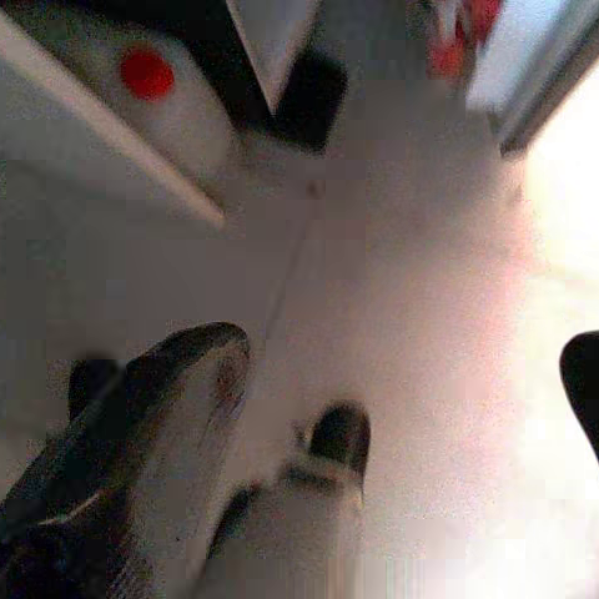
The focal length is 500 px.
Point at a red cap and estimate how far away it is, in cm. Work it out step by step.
Pixel: (155, 82)
Edge pixels: (127, 89), (163, 57)
Apparent span = sqrt((163 - 127)^2 + (89 - 57)^2) = 48 px
True span ≈ 4.0 cm
Depth = focal length * true span / apparent span = 500 * 4.0 / 48 = 41.7 cm
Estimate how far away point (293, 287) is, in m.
0.622
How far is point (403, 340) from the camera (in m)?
0.619
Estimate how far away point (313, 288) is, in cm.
62.2
